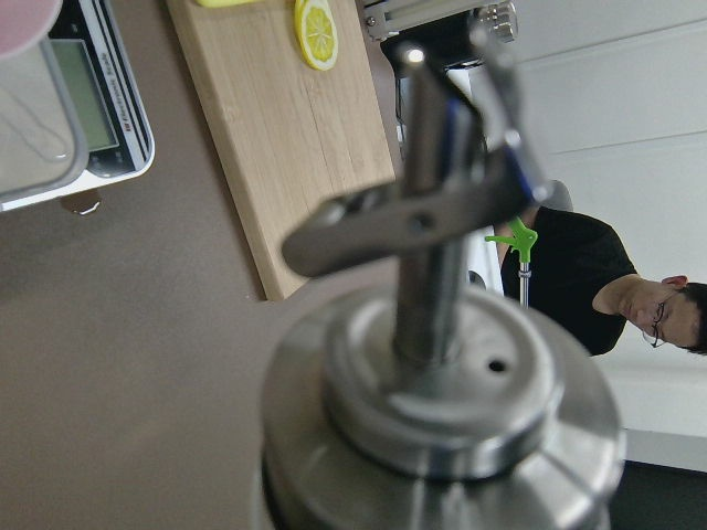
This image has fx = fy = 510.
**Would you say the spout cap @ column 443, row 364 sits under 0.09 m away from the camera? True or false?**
False.

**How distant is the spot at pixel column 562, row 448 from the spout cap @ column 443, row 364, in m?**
0.036 m.

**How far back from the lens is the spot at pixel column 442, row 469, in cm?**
12.2 cm.

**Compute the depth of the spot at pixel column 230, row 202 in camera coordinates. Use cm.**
37.2 cm.

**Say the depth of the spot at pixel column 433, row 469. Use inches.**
4.8 in.

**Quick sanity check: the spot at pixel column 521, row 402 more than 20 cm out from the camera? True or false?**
False.

